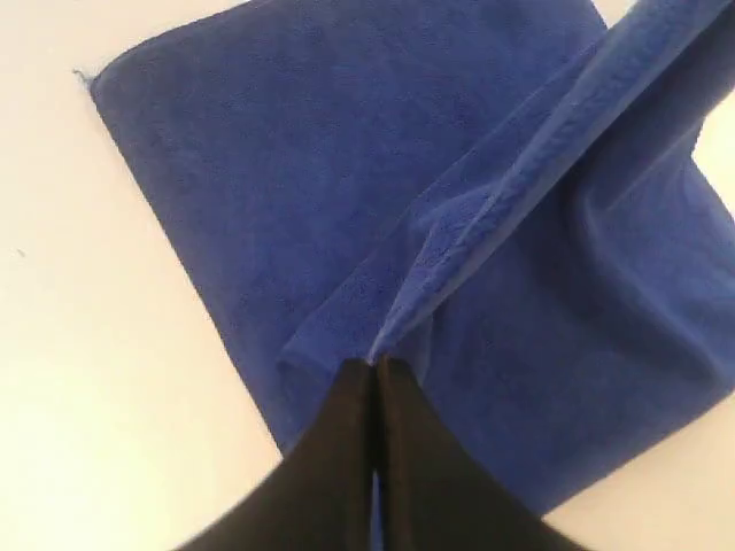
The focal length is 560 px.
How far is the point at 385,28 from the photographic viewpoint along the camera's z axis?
32.7 centimetres

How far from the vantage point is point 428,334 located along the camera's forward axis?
0.29 meters

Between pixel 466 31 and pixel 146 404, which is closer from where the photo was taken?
pixel 146 404

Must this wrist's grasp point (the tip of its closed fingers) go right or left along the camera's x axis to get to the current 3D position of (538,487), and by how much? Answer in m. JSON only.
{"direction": "right", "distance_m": 0.085}

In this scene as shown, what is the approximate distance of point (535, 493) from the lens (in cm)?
28.4

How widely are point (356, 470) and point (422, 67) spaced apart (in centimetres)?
28.0

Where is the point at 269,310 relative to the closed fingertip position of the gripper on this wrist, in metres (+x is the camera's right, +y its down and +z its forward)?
(-0.050, -0.001, 0.165)

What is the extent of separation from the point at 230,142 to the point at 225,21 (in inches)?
2.86

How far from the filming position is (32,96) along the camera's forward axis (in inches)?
12.20

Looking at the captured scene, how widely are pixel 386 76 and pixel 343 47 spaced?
1.17 inches

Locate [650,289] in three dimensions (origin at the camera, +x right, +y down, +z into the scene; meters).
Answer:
(0.151, 0.021, 0.302)

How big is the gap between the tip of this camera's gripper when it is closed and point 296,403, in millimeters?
167

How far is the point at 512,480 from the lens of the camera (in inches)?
11.19

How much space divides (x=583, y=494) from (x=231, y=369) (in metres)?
0.19

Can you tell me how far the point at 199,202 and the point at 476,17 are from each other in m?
0.19

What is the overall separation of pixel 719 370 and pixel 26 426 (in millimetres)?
349

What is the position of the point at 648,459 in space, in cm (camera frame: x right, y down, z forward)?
(15.0, 11.1, 30.3)

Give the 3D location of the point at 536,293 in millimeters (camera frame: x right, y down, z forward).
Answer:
(92, 23, 306)

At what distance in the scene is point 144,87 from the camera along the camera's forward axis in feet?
0.99

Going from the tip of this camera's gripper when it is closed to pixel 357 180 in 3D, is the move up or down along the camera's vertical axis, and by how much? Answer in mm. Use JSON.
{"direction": "up", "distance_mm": 69}

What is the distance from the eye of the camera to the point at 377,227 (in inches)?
11.79

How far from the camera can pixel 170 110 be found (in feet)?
0.99

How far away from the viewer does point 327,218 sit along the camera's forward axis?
11.73 inches
